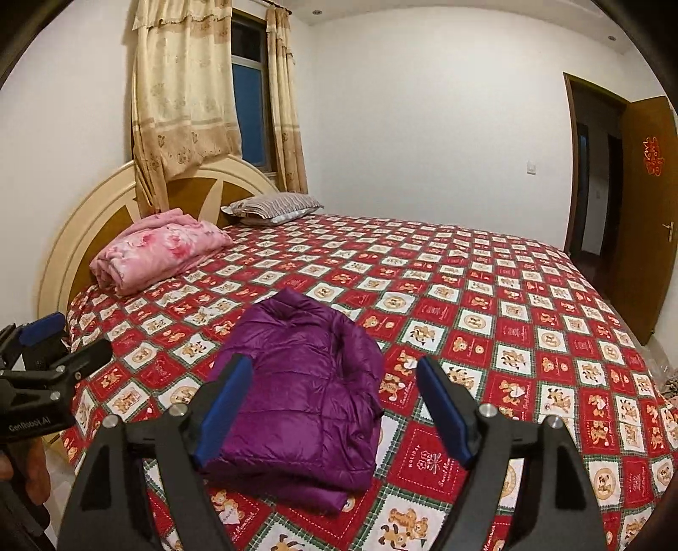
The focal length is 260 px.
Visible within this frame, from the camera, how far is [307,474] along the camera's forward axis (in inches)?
7.92

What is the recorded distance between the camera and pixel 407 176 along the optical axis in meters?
2.092

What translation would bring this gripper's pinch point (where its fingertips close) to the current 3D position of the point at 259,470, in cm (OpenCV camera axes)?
(-7.1, 14.0, 7.3)

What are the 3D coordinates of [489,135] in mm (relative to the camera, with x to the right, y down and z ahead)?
(1334, -1294, 1602)

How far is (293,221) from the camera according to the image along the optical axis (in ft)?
5.215

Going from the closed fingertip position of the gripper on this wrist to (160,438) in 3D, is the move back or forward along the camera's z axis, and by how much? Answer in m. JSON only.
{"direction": "back", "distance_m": 0.070}

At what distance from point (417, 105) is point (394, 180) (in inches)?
29.78

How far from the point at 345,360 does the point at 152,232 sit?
0.926 metres

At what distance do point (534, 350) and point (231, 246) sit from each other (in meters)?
1.188

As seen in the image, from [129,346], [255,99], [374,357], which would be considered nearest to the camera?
[374,357]

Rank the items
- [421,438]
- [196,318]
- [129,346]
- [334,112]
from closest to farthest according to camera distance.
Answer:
[421,438]
[129,346]
[196,318]
[334,112]

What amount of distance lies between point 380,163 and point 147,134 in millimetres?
1897

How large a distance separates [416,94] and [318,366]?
2.391m

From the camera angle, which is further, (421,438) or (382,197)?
(382,197)

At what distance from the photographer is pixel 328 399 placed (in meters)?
0.279

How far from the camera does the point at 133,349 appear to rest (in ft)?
1.450

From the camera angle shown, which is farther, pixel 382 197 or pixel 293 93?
pixel 382 197

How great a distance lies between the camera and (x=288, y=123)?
1.769m

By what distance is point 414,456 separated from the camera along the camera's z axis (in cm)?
26.1

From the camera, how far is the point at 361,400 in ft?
0.917

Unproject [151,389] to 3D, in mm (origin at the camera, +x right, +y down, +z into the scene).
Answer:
(-308, 171, 342)

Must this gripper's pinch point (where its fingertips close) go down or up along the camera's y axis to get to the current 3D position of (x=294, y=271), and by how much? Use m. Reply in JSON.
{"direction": "up", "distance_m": 0.091}

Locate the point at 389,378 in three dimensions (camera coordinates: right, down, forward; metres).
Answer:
(0.093, 0.142, 0.393)

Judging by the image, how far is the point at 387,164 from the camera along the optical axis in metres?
2.118

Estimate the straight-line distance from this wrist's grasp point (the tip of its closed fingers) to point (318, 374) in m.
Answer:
0.198

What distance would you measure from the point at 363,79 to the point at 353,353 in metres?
2.517

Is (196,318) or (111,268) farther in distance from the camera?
(111,268)
